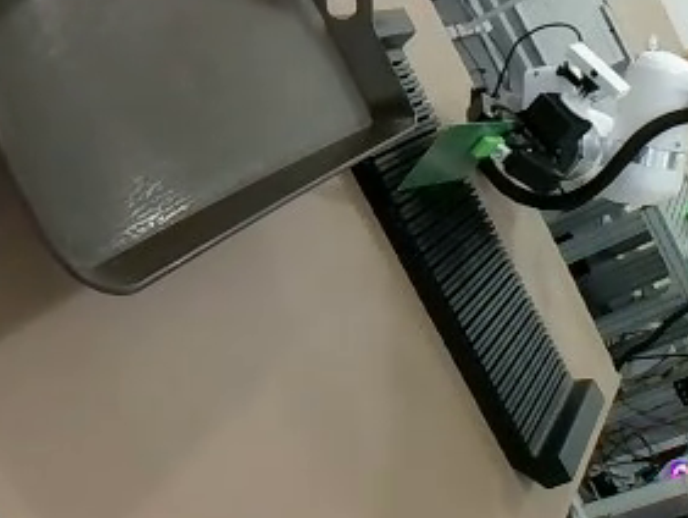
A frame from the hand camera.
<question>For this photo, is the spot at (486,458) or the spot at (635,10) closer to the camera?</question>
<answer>The spot at (486,458).</answer>
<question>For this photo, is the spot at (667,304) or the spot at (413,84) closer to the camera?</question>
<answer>The spot at (413,84).</answer>
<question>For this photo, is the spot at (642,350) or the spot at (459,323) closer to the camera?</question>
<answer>The spot at (459,323).</answer>
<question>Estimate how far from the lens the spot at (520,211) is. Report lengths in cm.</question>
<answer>106.1 cm.</answer>
